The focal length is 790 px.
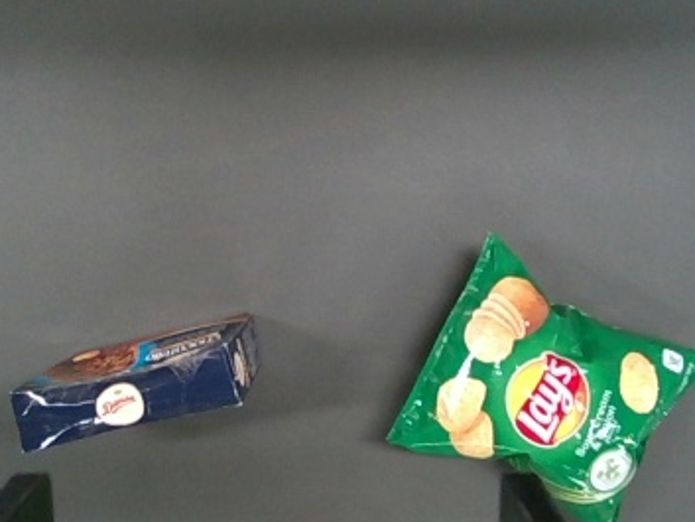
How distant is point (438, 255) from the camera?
62.6cm

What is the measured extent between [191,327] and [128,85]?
0.20 metres

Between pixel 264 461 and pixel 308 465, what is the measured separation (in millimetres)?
35

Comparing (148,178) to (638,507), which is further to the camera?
(638,507)

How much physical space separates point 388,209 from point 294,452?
21.0 cm

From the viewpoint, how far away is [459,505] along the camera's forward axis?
2.131 ft

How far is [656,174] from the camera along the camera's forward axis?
627mm

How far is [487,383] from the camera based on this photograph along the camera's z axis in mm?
586

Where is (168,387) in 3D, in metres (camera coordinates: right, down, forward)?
(-0.113, 0.079, 0.491)

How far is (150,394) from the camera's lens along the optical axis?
0.49m

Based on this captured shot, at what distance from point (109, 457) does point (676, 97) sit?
536mm

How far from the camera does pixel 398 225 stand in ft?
2.04

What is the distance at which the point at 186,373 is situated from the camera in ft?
1.62

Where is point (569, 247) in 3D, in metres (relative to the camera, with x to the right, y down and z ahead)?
(0.177, -0.011, 0.631)

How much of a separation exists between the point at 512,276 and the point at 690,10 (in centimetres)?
25.5

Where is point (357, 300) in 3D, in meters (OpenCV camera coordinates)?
(0.008, 0.031, 0.629)

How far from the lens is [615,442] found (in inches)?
23.09

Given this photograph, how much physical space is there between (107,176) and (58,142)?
0.05m

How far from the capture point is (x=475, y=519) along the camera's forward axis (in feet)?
2.14
